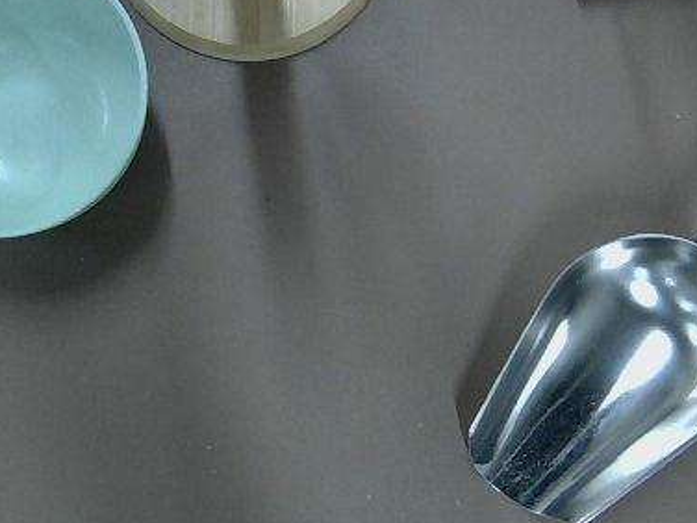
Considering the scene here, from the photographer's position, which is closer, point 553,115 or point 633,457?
point 633,457

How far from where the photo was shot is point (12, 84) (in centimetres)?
42.4

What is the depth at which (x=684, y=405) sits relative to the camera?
1.332ft

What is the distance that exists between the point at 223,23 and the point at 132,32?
63mm

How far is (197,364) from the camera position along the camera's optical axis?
0.428 metres

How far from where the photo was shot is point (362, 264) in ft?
1.428

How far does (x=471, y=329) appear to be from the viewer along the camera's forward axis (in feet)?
1.427

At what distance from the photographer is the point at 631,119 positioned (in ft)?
1.465

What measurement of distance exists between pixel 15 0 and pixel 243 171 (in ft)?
0.448

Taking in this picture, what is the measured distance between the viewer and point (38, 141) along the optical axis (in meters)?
0.425

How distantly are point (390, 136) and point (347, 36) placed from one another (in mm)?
57

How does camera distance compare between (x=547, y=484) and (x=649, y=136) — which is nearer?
(x=547, y=484)

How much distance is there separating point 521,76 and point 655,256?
11.4 centimetres

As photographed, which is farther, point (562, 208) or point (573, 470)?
point (562, 208)

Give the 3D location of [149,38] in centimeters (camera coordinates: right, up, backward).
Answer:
(-10.3, 11.6, -44.0)

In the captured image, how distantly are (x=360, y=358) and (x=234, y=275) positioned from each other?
76 mm

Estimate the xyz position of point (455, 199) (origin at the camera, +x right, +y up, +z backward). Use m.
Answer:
(0.054, 0.032, -0.440)

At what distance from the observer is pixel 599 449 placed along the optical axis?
41.0 centimetres

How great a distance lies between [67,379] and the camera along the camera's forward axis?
1.392ft

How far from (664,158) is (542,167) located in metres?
0.062

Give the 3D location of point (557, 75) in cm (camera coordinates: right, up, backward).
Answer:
(10.6, 9.5, -44.7)
